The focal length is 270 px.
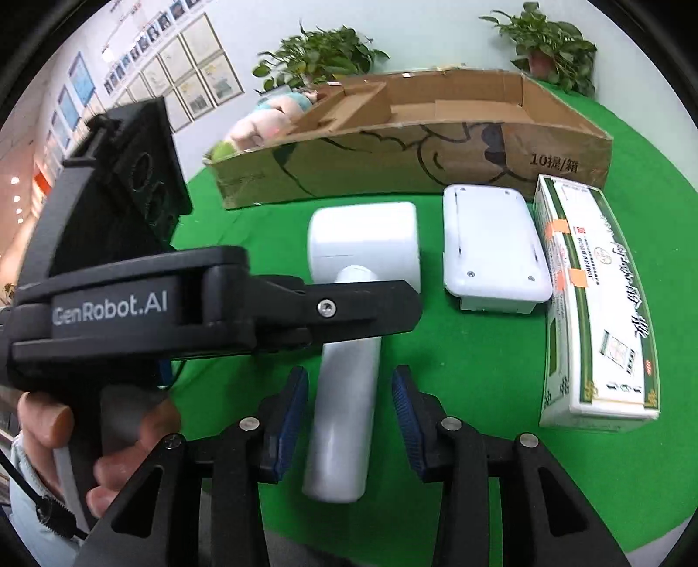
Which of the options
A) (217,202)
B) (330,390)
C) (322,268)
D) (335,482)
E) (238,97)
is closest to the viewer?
(335,482)

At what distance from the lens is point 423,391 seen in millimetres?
130

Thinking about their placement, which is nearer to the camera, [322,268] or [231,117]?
[322,268]

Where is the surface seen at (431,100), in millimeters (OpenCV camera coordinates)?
(160, -393, 402)

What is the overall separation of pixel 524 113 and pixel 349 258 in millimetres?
516

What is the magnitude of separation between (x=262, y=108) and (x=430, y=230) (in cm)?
32.3

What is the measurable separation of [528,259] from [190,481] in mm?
186

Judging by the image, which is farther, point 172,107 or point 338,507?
point 172,107

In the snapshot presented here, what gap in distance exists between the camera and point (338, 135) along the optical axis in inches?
7.88

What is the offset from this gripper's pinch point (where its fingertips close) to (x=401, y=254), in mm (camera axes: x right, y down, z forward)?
(24, -59, 0)

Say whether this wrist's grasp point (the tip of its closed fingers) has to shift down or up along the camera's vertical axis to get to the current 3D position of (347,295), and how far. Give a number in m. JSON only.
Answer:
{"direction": "up", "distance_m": 0.038}

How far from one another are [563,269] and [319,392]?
0.142 m

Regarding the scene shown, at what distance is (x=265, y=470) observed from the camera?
0.060 metres

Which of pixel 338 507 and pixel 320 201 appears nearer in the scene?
pixel 338 507

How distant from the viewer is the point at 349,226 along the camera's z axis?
0.135 metres

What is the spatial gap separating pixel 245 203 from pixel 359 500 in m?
0.320

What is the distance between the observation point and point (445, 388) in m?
0.127

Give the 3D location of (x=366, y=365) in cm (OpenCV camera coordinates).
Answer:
(0.7, 3.0, 12.1)

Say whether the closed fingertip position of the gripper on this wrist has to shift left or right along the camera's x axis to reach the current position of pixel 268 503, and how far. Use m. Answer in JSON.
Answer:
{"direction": "left", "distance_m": 0.047}

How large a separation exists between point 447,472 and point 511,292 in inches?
4.01

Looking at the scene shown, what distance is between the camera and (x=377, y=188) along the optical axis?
0.234 meters

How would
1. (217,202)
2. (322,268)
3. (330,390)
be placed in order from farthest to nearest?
(217,202) → (322,268) → (330,390)

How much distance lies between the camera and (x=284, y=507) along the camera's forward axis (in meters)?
0.110

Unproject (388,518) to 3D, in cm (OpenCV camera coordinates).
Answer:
(1.8, 10.4, 9.6)

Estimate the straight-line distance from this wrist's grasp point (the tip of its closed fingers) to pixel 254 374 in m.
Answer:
0.073

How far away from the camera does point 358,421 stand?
110mm

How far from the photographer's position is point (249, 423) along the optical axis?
7.4cm
